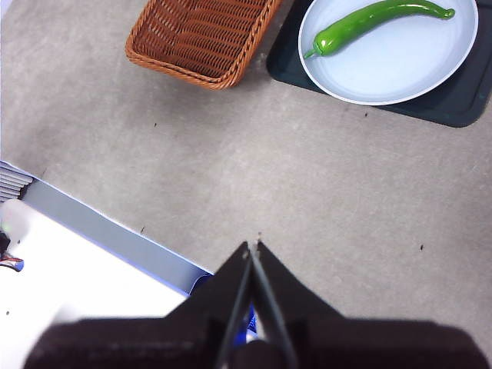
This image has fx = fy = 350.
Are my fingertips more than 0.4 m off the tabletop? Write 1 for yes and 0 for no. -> 0
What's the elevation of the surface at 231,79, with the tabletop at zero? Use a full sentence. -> The surface at 231,79 is 0.061 m above the tabletop.
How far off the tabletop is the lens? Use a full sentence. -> The lens's height over the tabletop is 0.406 m.
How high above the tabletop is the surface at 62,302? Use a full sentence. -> The surface at 62,302 is 0.000 m above the tabletop.
